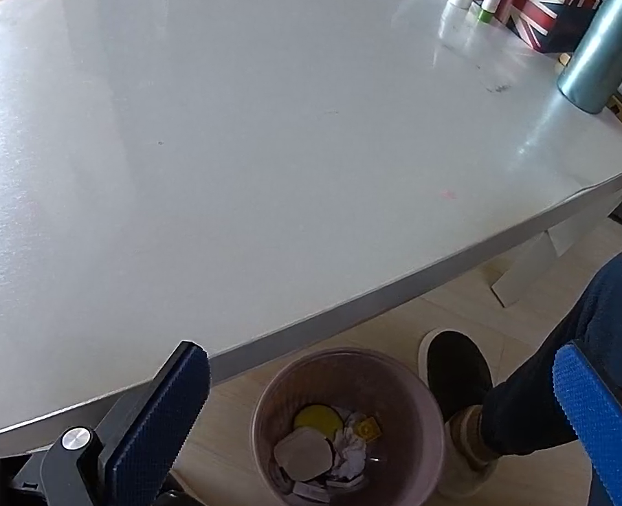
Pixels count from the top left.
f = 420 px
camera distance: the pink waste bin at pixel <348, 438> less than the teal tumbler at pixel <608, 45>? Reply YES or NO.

NO.

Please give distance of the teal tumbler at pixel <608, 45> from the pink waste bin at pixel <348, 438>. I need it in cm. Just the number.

60.7

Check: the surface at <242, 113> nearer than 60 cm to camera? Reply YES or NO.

YES.

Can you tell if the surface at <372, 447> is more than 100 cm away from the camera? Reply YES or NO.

NO.

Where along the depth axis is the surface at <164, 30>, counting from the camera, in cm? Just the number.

35.3

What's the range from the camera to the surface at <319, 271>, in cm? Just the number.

24.1

